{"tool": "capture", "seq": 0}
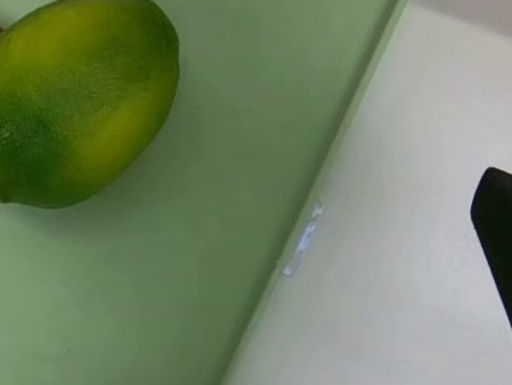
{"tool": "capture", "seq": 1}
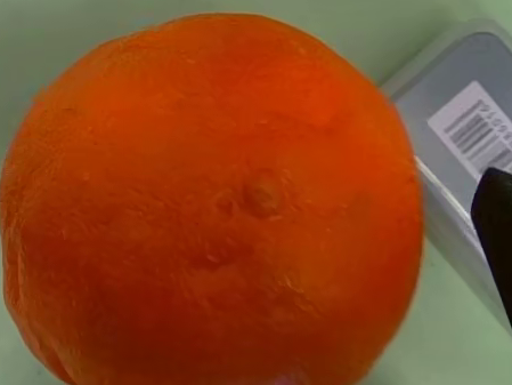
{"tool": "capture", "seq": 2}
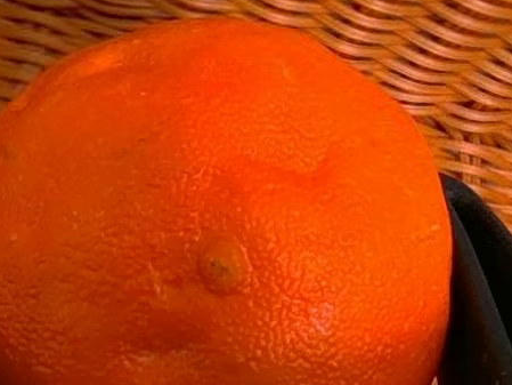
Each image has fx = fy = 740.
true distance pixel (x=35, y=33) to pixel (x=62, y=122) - 13.5 cm
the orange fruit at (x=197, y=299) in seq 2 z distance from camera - 8.0 cm
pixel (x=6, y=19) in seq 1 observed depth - 16.5 cm
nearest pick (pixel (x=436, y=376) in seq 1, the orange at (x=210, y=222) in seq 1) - the orange at (x=210, y=222) in seq 1
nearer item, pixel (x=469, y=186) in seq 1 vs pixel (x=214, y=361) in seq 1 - pixel (x=214, y=361) in seq 1
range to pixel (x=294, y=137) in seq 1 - 10.6 cm
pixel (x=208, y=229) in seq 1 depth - 10.2 cm
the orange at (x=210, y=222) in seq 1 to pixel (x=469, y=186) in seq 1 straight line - 8.3 cm
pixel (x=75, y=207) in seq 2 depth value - 8.3 cm
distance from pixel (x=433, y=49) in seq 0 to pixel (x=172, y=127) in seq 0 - 10.3 cm
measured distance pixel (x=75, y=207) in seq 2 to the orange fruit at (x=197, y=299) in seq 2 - 1.8 cm
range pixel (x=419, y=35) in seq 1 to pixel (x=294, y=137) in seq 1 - 8.4 cm
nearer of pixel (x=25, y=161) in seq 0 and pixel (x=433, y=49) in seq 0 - pixel (x=25, y=161) in seq 0
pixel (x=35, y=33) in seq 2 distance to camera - 21.1 cm
